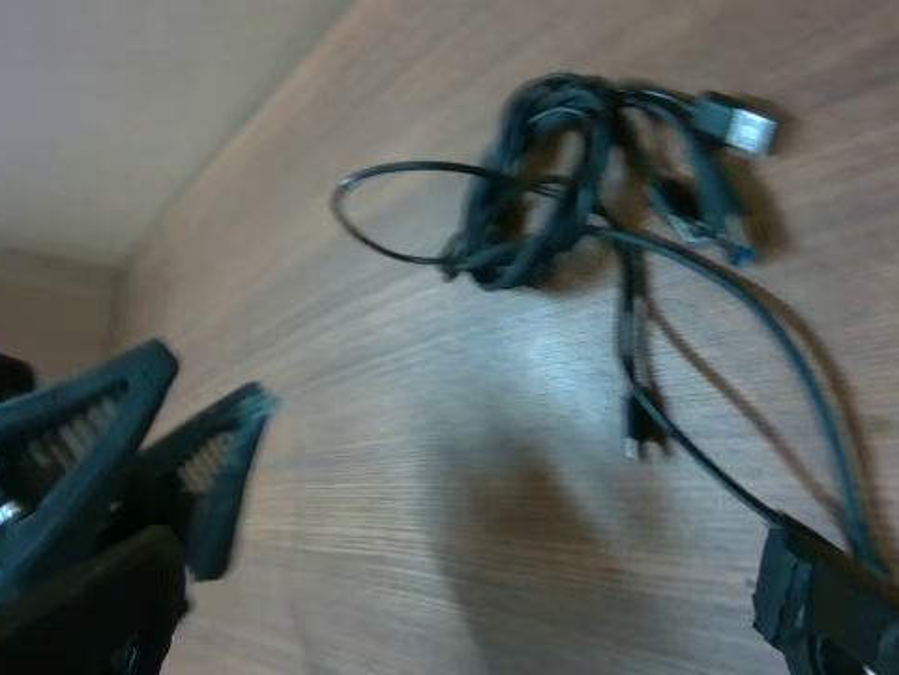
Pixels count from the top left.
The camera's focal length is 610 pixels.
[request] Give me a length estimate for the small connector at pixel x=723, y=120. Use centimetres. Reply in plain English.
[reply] A ruler laid along the small connector at pixel x=723, y=120 would read about 2.8 centimeters.
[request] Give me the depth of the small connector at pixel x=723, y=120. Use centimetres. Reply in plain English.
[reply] From the viewpoint of this photo, the small connector at pixel x=723, y=120 is 20.4 centimeters away.
